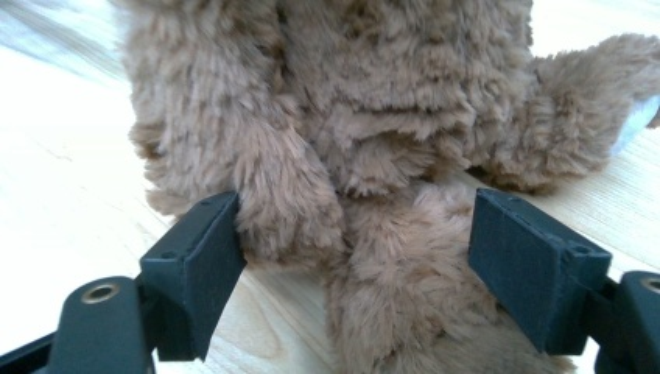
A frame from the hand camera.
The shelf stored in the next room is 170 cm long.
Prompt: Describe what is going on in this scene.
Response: A fluffy brown stuffed toy lies on a pale surface with a wood grain pattern. Two dark gripper fingers reach in from the lower left and lower right, on either side of part of the toy. Only part of the toy is in view.

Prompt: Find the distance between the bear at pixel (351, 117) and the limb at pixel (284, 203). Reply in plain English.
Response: The distance is about 1.3 in.

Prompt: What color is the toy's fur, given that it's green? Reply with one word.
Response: Brown

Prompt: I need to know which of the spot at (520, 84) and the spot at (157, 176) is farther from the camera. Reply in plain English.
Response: The farther one is the spot at (520, 84).

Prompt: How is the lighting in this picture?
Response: Bright, overexposed on the left

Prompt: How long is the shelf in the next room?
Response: The shelf in the next room is 170 cm long.

